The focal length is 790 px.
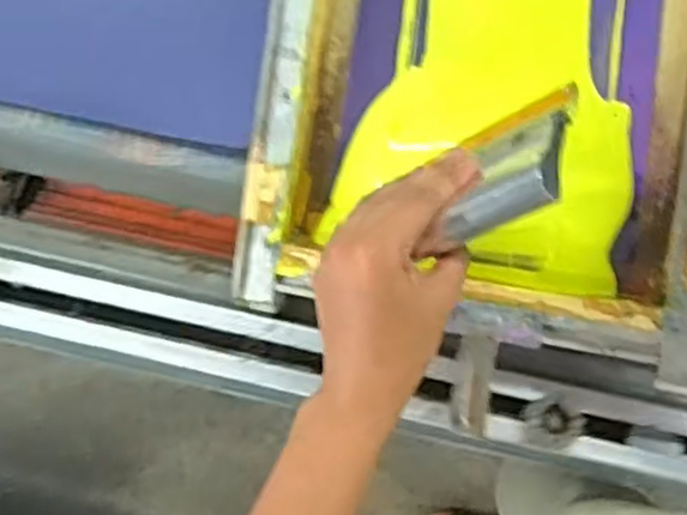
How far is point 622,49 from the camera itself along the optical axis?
55.5cm

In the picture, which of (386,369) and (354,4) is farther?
(354,4)

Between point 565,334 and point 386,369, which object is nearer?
point 386,369

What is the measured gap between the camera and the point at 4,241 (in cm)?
72.8

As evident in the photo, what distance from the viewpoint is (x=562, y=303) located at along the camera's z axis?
56.0 centimetres

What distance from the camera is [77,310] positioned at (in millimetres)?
717

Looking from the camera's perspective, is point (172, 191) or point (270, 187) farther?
point (172, 191)

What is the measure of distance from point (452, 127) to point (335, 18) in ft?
0.449

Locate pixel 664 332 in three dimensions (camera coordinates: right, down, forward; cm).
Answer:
(22.2, 5.2, 52.9)

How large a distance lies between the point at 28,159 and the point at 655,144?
0.555m

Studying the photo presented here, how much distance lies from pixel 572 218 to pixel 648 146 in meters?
0.077

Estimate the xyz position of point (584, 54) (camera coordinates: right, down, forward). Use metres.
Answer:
(0.182, -0.154, 0.567)

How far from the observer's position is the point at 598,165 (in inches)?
22.32

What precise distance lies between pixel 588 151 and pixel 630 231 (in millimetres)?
67

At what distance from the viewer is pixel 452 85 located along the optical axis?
61.7 centimetres

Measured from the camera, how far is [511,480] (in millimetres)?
831

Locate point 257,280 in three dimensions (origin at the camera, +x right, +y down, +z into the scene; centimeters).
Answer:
(-6.6, 1.6, 66.6)

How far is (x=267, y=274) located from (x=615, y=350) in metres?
0.280

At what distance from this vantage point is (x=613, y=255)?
0.570 meters

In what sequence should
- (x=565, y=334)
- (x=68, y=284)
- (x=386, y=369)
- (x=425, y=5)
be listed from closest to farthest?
1. (x=386, y=369)
2. (x=565, y=334)
3. (x=425, y=5)
4. (x=68, y=284)

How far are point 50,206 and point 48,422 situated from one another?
0.570 m

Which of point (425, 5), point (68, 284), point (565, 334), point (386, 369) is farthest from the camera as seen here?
point (68, 284)

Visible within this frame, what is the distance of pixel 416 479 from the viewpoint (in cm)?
142.4
